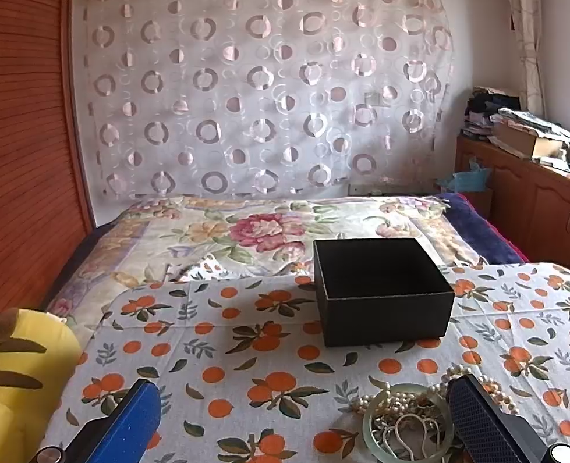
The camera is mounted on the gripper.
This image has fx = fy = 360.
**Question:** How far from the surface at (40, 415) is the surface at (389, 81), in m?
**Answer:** They're about 2.25 metres apart.

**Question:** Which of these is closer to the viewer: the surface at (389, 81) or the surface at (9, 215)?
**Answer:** Going with the surface at (9, 215).

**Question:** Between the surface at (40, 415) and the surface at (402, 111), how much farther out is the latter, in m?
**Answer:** Roughly 1.72 metres.

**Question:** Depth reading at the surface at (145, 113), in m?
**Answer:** 2.00 metres.

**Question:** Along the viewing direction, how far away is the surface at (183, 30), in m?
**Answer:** The camera is 1.83 metres from the surface at (183, 30).

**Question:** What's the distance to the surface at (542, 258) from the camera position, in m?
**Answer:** 1.42 metres from the camera.

